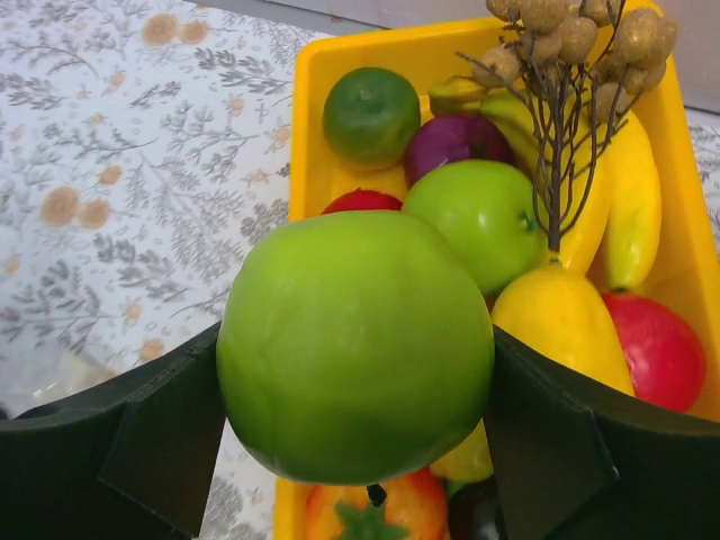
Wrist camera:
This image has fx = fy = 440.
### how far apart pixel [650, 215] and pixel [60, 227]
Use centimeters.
roughly 46.4cm

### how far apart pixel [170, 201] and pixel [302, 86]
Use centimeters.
roughly 15.8cm

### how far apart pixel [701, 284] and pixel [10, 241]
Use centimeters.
roughly 53.5cm

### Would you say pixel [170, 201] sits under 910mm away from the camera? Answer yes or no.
yes

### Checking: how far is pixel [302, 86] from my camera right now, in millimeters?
roughly 316mm

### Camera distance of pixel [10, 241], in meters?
roughly 0.403m

